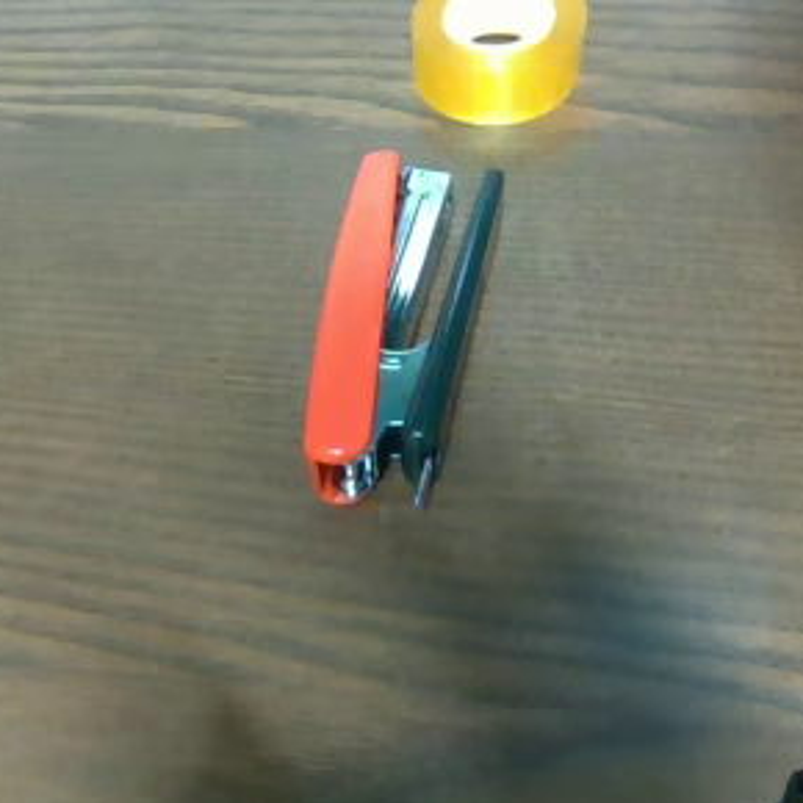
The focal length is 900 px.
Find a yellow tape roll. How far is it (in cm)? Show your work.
Location: (497, 45)
Edges: (413, 62), (580, 62)
Span in the image = 580 − 413 = 167 px
True span ≈ 5.0 cm
Depth = focal length × true span / span in the image = 900 × 5.0 / 167 = 26.9 cm
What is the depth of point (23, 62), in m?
0.316
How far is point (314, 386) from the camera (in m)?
0.201
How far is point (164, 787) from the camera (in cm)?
18.4
